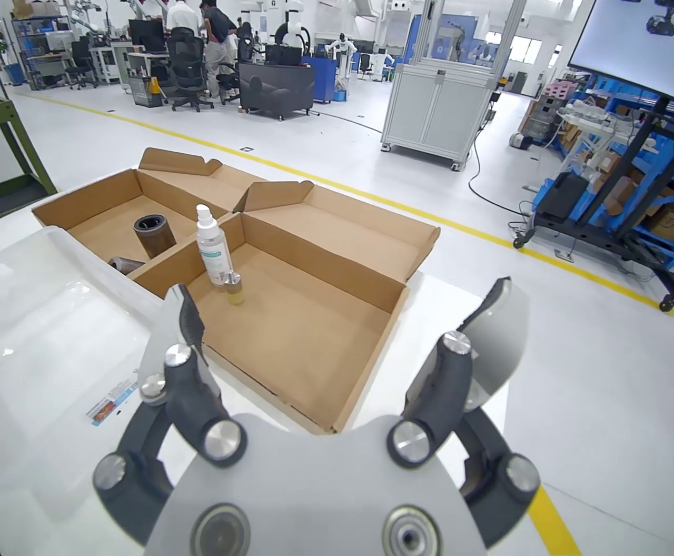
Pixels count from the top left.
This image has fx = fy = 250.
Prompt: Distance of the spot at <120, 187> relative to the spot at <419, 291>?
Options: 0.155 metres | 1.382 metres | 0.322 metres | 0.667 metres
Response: 0.667 metres

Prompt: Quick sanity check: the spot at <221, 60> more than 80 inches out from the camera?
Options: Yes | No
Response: Yes

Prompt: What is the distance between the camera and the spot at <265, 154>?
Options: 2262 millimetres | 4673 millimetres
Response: 2262 millimetres

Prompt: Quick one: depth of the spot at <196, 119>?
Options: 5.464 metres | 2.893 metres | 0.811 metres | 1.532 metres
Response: 2.893 metres

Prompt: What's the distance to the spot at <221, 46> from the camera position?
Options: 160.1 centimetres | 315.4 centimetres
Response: 315.4 centimetres

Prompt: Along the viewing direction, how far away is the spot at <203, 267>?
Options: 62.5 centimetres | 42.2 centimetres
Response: 42.2 centimetres

